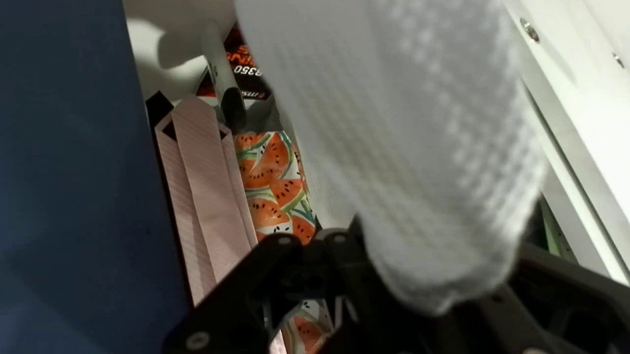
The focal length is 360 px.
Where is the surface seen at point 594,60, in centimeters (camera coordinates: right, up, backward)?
(69.8, 30.1, -91.0)

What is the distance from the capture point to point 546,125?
0.638m

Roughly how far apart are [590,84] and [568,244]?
42.2 cm

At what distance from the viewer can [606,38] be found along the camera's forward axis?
3.679 feet

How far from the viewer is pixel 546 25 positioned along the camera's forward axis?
80.3 cm

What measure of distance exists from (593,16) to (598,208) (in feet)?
3.010

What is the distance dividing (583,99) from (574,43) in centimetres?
25.4

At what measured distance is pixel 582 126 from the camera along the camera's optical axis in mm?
635

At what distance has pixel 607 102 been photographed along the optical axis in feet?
2.616

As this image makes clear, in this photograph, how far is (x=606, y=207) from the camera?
1.882 feet

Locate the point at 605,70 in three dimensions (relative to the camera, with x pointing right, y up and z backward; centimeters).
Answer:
(74.0, 28.1, -92.8)

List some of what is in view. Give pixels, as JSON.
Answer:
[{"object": "blurred cloth", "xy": [408, 162]}]

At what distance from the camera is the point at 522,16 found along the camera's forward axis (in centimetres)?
73.1

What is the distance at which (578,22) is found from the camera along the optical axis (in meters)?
1.002

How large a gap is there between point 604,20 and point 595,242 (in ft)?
3.197
